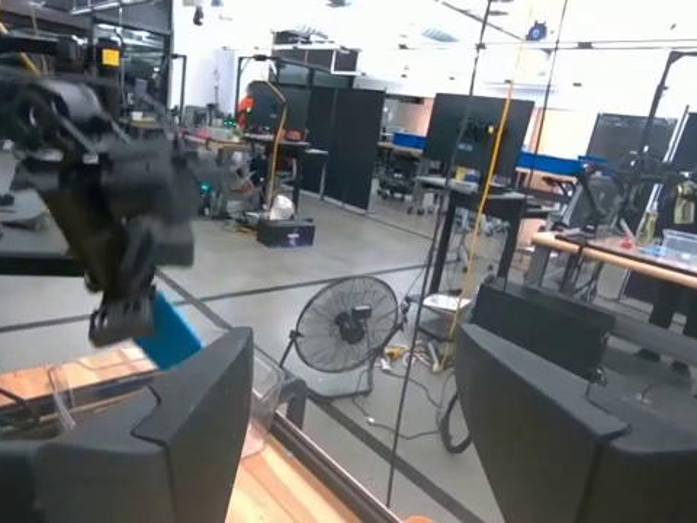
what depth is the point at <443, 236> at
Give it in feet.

Around 11.0 feet.

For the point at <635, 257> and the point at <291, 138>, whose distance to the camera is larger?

The point at <291, 138>.

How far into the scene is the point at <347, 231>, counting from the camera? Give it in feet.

Around 17.6 feet.

